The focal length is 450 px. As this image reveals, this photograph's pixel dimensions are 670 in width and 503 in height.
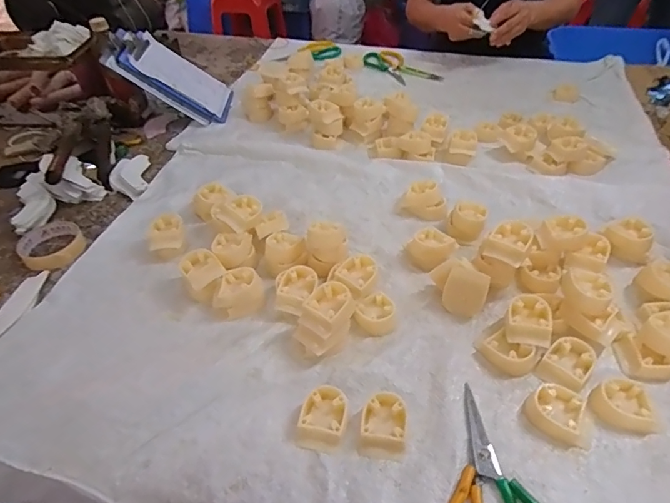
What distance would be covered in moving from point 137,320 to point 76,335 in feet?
0.23

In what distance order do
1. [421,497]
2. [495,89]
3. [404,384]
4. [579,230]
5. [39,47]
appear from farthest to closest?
[495,89] → [39,47] → [579,230] → [404,384] → [421,497]

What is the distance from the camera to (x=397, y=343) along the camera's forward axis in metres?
0.53

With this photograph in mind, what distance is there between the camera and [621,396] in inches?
18.24

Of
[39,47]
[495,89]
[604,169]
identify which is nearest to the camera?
[604,169]

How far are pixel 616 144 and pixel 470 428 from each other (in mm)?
701

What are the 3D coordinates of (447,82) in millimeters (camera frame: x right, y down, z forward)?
(274, -412, 1099)

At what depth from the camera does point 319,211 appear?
725mm

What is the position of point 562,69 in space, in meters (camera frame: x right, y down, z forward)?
(0.572, -0.457, 1.132)

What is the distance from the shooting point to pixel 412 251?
621 millimetres

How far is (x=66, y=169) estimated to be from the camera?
73.6 centimetres

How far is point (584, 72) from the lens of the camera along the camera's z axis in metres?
1.11

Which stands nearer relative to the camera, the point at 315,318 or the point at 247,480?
the point at 247,480

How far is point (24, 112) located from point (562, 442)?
1.07m

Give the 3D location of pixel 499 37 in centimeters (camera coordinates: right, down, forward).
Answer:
(40.6, -52.9, 111.1)

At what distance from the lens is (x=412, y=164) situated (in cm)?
79.7

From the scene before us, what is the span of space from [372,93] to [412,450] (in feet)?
2.69

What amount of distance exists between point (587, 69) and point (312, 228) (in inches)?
37.12

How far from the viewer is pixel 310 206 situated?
0.73 m

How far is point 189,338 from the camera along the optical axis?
1.768ft

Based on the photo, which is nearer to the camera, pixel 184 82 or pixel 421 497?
pixel 421 497

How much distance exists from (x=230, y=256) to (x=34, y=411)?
0.888 ft

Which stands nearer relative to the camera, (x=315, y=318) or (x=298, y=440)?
(x=298, y=440)
